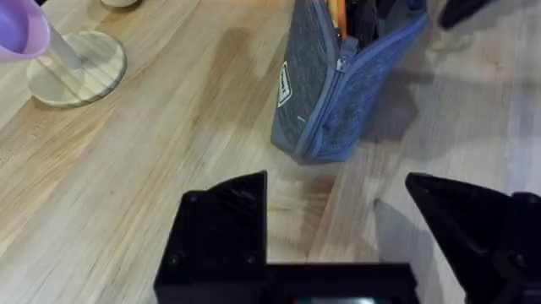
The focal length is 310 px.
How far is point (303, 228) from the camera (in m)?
0.258
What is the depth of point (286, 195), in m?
0.271
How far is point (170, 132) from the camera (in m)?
0.301
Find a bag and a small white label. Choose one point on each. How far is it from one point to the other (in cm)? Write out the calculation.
Bag: pixel (335, 70), depth: about 22.4 cm
Small white label: pixel (286, 93), depth: about 26.5 cm
Gap in the image plane: about 3.4 cm
Depth gap = 26.5 - 22.4 = 4.1 cm
Distance = sqrt(gap in the image plane^2 + depth gap^2) = sqrt(3.4^2 + 4.1^2) = 5.3 cm
